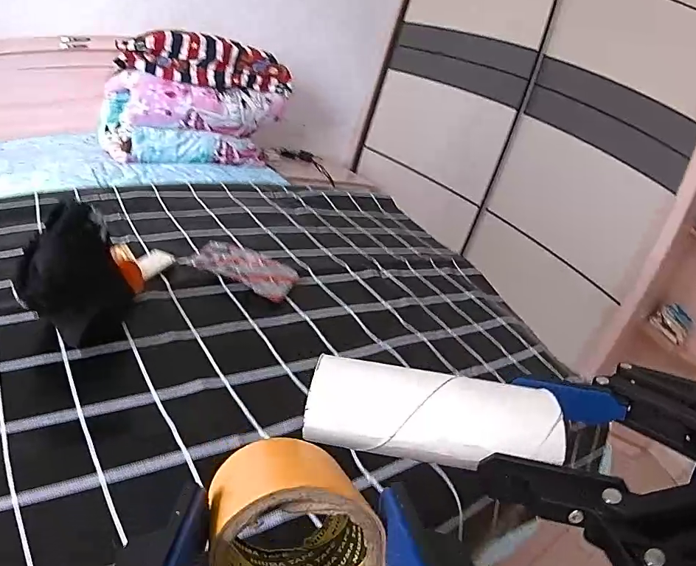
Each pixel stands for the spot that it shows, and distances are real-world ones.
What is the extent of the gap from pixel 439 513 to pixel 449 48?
2271mm

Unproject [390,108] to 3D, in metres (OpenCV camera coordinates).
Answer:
(0.249, -0.971, 2.377)

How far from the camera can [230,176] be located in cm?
158.8

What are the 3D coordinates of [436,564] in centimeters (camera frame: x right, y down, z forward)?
(1.9, 5.4, 7.6)

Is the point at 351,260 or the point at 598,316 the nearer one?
the point at 351,260

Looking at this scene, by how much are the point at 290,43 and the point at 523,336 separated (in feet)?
6.603

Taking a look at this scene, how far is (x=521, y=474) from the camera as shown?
0.442ft

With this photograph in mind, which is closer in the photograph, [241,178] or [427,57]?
[241,178]

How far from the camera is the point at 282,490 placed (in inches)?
3.77

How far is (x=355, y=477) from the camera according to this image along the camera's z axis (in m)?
0.247

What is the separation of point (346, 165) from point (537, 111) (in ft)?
3.892

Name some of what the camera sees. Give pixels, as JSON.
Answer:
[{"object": "tape roll", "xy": [297, 546]}]

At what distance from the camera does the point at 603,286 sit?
1.593 metres

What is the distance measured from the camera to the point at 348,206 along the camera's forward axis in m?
0.655

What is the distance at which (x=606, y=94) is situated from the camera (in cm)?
149.5

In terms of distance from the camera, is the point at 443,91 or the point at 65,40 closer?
the point at 65,40

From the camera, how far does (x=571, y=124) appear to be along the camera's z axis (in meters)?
1.632

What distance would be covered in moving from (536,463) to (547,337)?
6.016 ft
